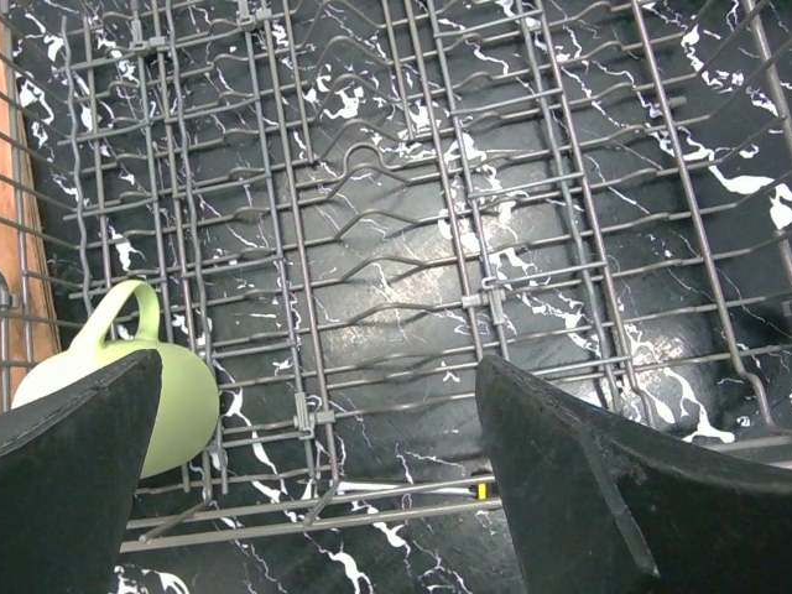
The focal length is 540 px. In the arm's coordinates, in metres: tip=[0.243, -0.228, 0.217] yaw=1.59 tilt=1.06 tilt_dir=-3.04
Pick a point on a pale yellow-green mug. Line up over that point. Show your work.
Pale yellow-green mug: pixel (186, 415)
Where the gripper would land: (367, 384)
Gap right in the image ≈ -0.098 m
Gap up in the image ≈ -0.018 m
Image right, in the arm's axes = (cos(yaw), sin(yaw)) = (cos(1.59), sin(1.59)) = (-0.019, 1.000)
Image up, in the arm's axes = (-sin(yaw), cos(yaw)) = (-1.000, -0.019)
Move = gap right × image right + gap up × image up = -0.098 × (-0.019, 1.000) + (-0.018) × (-1.000, -0.019) = (0.020, -0.098) m
Target = tip + move = (0.243, -0.228) + (0.020, -0.098) = (0.263, -0.326) m
Length of the move = √(0.020² + (-0.098)²) = 0.100 m
Already lined up (within 0.02 m)? 0.100 ≥ 0.02, so no
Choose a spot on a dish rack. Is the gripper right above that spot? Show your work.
Dish rack: pixel (212, 135)
Where the gripper would land: (367, 384)
Gap right in the image ≈ -0.110 m
Gap up in the image ≈ 0.178 m
Image right, in the arm's axes = (cos(yaw), sin(yaw)) = (cos(1.59), sin(1.59)) = (-0.019, 1.000)
Image up, in the arm's axes = (-sin(yaw), cos(yaw)) = (-1.000, -0.019)
Move = gap right × image right + gap up × image up = -0.110 × (-0.019, 1.000) + 0.178 × (-1.000, -0.019) = (-0.176, -0.113) m
Target = tip + move = (0.243, -0.228) + (-0.176, -0.113) = (0.067, -0.341) m
Length of the move = √((-0.176)² + (-0.113)²) = 0.209 m
Lined up (within 0.02 m)? 0.209 ≥ 0.02, so no
